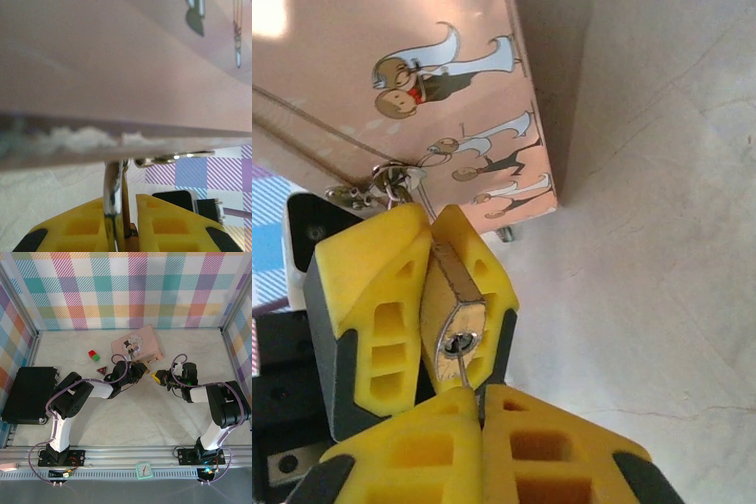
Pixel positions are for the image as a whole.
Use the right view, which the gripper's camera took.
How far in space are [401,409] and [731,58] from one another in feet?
0.485

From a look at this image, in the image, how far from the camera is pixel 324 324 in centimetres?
11.7

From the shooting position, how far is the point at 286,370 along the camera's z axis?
14.8 cm

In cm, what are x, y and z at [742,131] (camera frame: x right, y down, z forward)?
(7.3, -3.7, 13.0)

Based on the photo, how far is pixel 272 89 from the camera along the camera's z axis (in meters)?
0.093

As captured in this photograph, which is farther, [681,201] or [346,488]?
[681,201]

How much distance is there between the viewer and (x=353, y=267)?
0.111 metres

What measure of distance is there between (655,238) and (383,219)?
0.380 ft

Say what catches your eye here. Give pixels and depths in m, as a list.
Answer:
- padlock (455, 304): 0.101 m
- slim key (463, 373): 0.116 m

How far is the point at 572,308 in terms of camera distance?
10.48 inches

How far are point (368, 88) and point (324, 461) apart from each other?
0.086 metres

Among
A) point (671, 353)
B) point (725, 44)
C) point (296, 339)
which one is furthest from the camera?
point (671, 353)

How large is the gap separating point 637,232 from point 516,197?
6.0 cm

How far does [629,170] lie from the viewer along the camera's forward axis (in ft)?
0.610

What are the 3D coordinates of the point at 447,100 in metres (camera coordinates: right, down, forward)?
(-0.016, -0.043, 0.117)

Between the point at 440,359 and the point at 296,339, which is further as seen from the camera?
the point at 296,339

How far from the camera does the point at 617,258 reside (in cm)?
20.8

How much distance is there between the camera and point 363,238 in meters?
0.115
